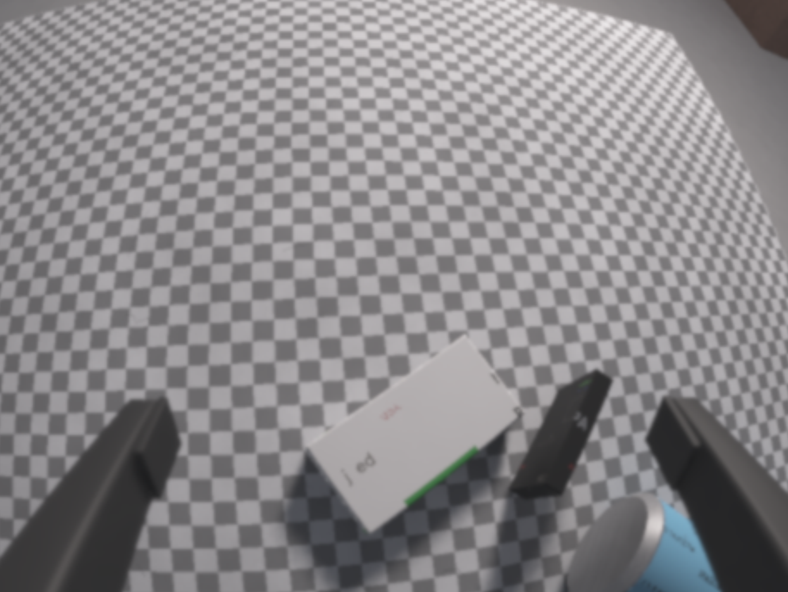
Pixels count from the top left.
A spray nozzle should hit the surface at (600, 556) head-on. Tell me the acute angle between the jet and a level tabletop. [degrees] 0
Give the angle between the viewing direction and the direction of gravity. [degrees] 25
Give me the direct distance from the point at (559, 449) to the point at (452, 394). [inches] 1.8
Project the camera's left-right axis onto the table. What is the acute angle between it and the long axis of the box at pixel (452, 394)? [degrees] 37
